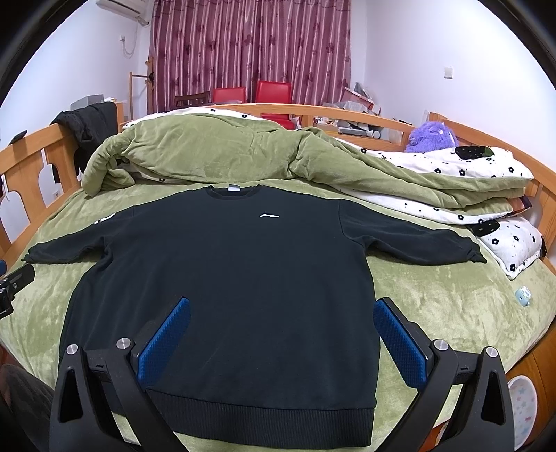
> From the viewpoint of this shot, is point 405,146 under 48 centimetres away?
No
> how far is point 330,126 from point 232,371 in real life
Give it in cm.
181.5 centimetres
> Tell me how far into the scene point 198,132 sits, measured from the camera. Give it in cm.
69.7 centimetres
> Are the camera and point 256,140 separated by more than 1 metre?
No
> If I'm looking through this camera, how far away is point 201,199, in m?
0.564 metres
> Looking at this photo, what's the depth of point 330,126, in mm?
1599 millimetres
